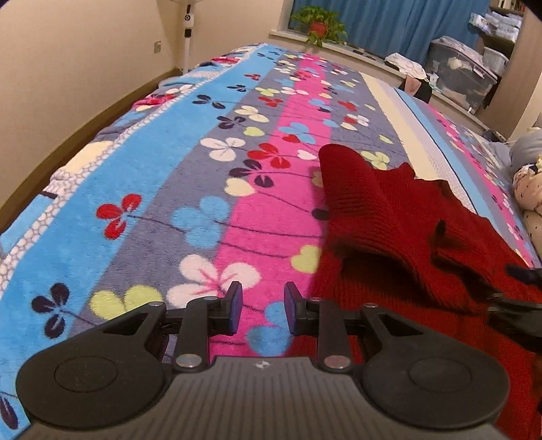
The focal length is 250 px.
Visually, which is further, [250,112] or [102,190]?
[250,112]

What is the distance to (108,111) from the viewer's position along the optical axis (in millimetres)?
1199

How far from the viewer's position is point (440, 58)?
1385 millimetres

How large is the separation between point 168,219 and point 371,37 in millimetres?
2485

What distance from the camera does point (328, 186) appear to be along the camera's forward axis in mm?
323

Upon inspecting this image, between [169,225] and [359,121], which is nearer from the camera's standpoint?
[169,225]

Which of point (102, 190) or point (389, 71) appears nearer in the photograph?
point (102, 190)

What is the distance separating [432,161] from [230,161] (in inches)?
21.14

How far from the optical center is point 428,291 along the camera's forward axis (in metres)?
0.231

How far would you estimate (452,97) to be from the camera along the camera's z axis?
1421mm

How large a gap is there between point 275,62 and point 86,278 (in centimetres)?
96.4

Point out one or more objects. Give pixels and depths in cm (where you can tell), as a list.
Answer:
- fan stand [187, 33]: 130.7 cm
- storage bin [456, 67]
- red knit sweater [400, 236]
- flowered bedspread [189, 175]: 31.0 cm
- potted plant [318, 25]: 141.1 cm

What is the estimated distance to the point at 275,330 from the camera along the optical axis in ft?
0.674

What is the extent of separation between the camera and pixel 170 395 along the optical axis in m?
0.045

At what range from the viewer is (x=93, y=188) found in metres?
0.261

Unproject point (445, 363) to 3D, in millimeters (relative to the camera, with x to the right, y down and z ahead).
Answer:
(51, 38, 49)

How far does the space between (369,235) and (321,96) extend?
544 mm

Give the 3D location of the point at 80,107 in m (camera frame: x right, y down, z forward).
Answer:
(-0.982, -0.632, 0.964)
